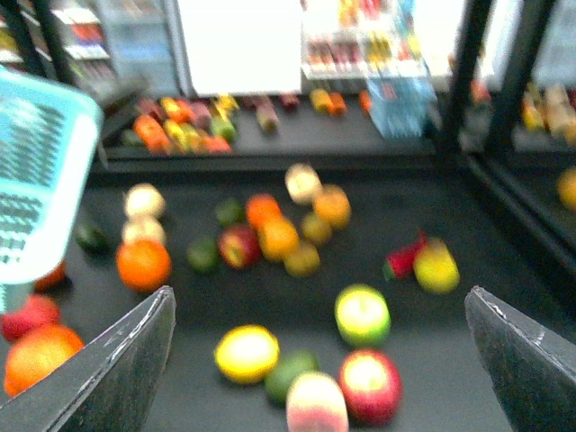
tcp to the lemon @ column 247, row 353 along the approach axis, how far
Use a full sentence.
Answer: The along-axis distance from the fingertips to the lemon @ column 247, row 353 works out to 26.6 centimetres.
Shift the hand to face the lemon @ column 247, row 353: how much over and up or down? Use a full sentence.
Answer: Getting the TCP in line with the lemon @ column 247, row 353 takes 6.6 centimetres to the left and 34.4 centimetres down.
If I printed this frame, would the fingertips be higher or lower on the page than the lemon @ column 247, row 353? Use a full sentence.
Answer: In the frame, the fingertips appear higher than the lemon @ column 247, row 353.
